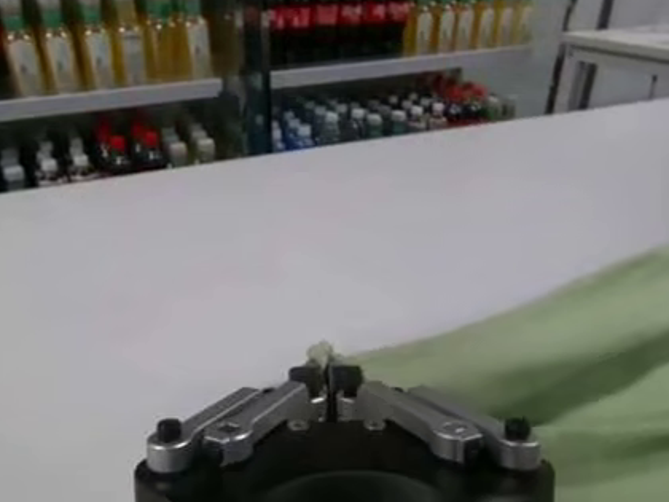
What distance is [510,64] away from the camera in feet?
5.594

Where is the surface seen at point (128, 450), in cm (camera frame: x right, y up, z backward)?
(-9.8, -9.4, -24.2)

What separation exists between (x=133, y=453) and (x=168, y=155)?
1.120 m

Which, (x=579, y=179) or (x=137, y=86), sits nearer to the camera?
(x=579, y=179)

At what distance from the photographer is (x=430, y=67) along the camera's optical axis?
147.7cm

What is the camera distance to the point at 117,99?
3.575ft

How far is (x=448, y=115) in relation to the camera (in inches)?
62.33

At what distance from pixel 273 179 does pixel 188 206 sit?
0.096 m

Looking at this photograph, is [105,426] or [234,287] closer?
[105,426]

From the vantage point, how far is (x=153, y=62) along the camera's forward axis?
3.708 feet

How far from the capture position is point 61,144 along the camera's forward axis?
1225 millimetres

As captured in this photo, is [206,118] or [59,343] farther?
[206,118]

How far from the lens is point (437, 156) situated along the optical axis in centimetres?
59.1

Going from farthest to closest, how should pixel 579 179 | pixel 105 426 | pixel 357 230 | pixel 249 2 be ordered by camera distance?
pixel 249 2 > pixel 579 179 > pixel 357 230 > pixel 105 426

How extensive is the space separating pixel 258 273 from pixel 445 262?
5.58 inches

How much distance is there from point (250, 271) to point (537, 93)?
153.9 centimetres

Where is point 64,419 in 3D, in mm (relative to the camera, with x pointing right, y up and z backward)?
(-136, -85, -254)

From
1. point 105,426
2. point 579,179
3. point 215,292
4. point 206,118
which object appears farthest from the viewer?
point 206,118

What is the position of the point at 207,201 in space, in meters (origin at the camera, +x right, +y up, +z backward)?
(-0.116, 0.045, -0.470)

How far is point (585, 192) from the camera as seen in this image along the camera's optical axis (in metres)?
0.529

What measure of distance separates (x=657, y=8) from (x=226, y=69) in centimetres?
248.3

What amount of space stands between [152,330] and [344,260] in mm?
152

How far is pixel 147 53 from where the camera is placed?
1.118m
